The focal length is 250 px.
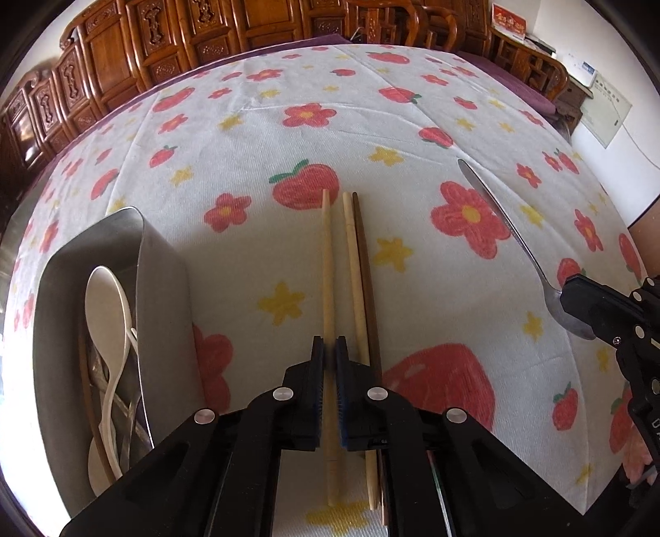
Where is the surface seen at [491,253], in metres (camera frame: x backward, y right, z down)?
(-0.152, 0.114, -0.020)

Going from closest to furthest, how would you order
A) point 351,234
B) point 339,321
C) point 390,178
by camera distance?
point 339,321 → point 351,234 → point 390,178

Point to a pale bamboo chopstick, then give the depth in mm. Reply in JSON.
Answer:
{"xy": [327, 264], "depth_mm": 149}

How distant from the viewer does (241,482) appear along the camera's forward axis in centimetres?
4.2

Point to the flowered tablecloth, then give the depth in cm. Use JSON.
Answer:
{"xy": [255, 135], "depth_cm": 20.5}

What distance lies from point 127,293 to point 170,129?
0.732ft

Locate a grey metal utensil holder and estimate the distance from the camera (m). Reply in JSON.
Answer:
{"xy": [160, 289], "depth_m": 0.105}

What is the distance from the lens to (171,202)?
176 mm

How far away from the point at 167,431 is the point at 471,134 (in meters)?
0.339

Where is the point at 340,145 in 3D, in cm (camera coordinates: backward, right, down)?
(-19.5, 0.9, -11.6)

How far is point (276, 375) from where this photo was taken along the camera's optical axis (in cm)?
12.5

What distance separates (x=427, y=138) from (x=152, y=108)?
0.429 m

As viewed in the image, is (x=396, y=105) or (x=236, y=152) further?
(x=396, y=105)

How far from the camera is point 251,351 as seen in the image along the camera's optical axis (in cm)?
13.0

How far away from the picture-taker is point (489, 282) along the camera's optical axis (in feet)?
0.470

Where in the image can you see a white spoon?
(104, 305)

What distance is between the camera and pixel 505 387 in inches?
4.58

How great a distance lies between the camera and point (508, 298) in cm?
13.8

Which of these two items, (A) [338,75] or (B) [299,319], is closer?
(B) [299,319]

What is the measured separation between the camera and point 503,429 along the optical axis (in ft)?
0.347
